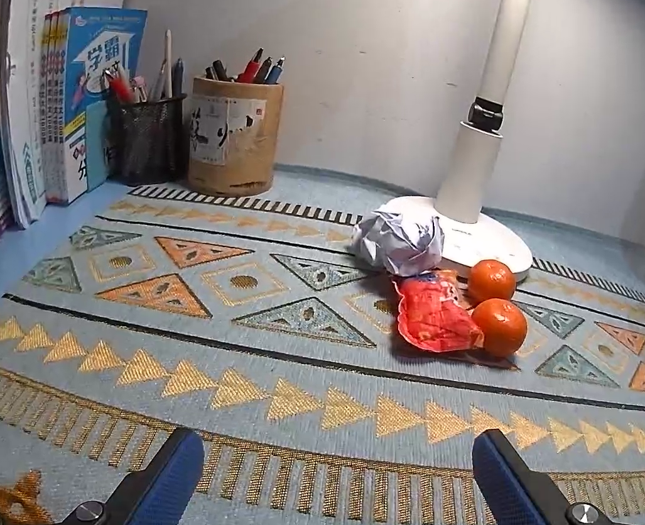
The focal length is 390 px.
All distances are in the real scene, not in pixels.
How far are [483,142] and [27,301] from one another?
41.0 cm

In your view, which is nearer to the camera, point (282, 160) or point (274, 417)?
point (274, 417)

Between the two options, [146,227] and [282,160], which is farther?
[282,160]

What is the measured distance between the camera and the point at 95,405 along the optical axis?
0.511 ft

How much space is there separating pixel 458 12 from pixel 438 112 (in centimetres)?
12.8

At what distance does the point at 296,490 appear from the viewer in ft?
0.453

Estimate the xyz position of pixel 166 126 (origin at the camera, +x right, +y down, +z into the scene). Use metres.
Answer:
(-0.172, -0.157, 0.391)

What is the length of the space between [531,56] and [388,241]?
0.319 m

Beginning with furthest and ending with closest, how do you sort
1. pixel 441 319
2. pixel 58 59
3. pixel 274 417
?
pixel 58 59 > pixel 441 319 > pixel 274 417

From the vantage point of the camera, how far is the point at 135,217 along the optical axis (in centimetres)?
33.1

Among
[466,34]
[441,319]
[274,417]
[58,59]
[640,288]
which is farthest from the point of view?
[640,288]

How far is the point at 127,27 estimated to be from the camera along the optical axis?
1.131 ft

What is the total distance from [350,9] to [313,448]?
0.427 m

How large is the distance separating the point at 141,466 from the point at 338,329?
0.460 ft

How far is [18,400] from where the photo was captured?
14.5 centimetres

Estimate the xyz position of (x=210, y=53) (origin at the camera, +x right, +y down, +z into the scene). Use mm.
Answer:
(-132, -255, 403)

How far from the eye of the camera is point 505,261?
326 mm

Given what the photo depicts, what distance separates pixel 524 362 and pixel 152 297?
0.831ft

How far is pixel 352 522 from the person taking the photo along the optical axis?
128 mm

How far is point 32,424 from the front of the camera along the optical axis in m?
0.137

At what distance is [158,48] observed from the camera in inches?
15.60

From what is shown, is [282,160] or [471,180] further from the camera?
[282,160]

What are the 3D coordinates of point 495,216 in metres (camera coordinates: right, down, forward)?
(0.218, -0.064, 0.456)
